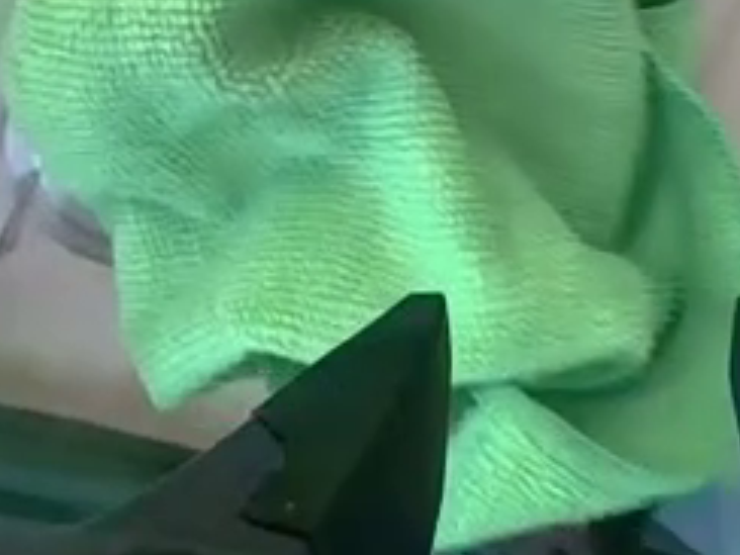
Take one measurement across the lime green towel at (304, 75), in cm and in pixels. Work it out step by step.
Real span ≈ 12.1 cm
Endpoints: (6, 62), (694, 93)
Apparent span = √((694 − 6)² + (93 − 62)²) = 689 px
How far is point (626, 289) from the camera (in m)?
0.175
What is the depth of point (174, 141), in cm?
15.3
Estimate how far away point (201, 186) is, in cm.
16.2
